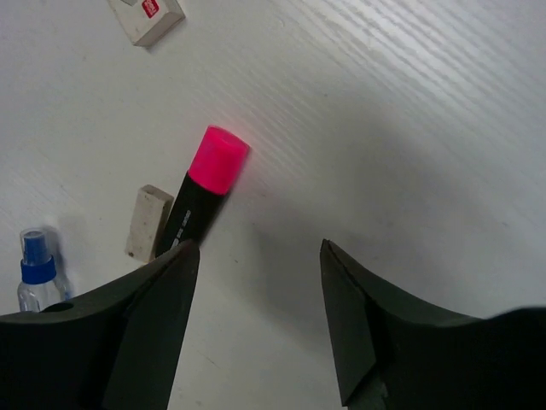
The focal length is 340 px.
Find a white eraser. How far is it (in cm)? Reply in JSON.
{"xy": [154, 202], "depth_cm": 21.7}
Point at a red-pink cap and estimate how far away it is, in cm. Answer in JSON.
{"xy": [220, 155], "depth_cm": 18.9}
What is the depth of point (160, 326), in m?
0.103
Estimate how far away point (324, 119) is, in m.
0.180
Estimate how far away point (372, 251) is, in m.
0.197
